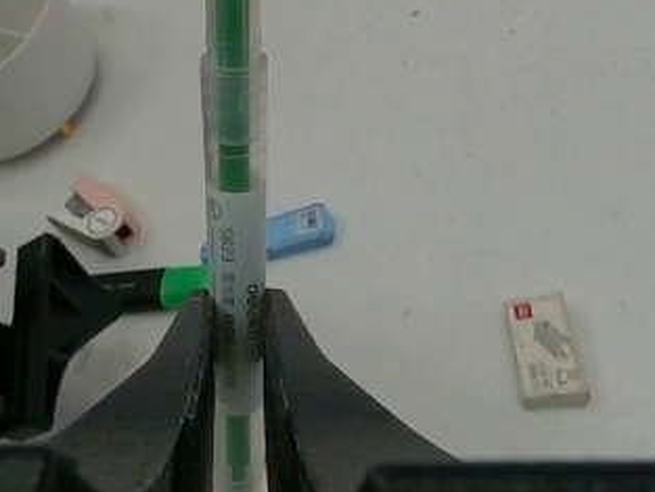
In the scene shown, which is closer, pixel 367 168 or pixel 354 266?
pixel 354 266

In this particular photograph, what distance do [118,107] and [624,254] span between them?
1.218 ft

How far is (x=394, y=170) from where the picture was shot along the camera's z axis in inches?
20.55

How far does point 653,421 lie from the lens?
1.352 feet

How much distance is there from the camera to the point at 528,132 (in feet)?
1.68

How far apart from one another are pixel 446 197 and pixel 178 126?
0.21 meters

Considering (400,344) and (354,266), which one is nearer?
(400,344)

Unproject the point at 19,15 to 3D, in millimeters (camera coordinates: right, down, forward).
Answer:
(-232, -173, 592)

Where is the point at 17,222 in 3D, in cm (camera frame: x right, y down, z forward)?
(-22.5, -1.7, 58.1)

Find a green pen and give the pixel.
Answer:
(231, 128)

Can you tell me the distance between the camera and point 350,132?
1.791 feet

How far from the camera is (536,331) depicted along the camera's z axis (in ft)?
1.41

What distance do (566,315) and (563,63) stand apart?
18.2 cm

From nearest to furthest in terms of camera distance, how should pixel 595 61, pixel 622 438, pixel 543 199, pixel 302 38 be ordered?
pixel 622 438 → pixel 543 199 → pixel 595 61 → pixel 302 38

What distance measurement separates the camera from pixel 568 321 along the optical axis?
0.43 metres

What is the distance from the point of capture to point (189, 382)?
0.329 ft

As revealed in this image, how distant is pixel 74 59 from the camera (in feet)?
1.91

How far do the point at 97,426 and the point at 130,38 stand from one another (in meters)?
0.61
